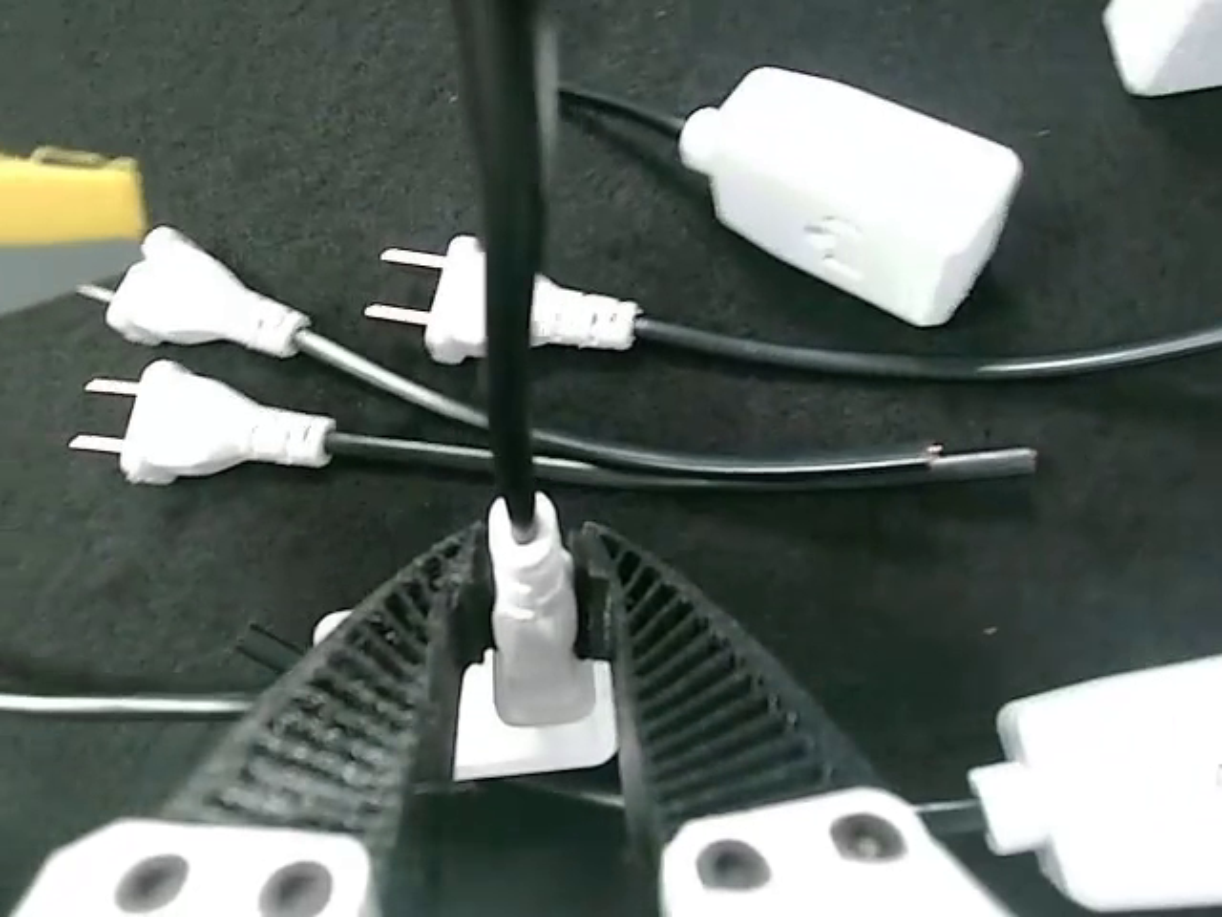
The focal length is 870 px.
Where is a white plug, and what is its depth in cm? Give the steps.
Position in the image: (524, 629)
Edges: (493, 612), (575, 608)
Size in the image = sqrt((575 - 493)^2 + (612 - 608)^2) = 82 px
Real size: about 1.1 cm
Distance = focal length * real size / size in the image = 870 * 1.1 / 82 = 11.7 cm
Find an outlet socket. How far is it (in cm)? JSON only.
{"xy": [476, 747], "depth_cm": 13.4}
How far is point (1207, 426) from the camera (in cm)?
14.3
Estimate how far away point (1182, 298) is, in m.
0.149
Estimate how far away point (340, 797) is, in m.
0.082
